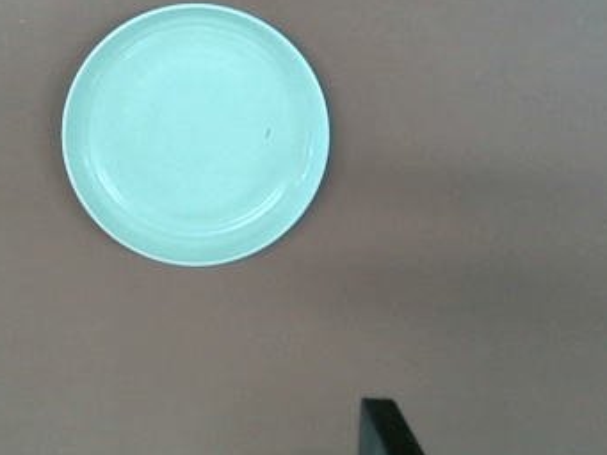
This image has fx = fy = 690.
The distance between the camera and point (319, 447) comes out to 63.0 centimetres.
In camera coordinates, point (8, 425) has a depth of 58.9 centimetres.
Straight-line distance, point (454, 367) to point (8, 425): 38.9 centimetres.
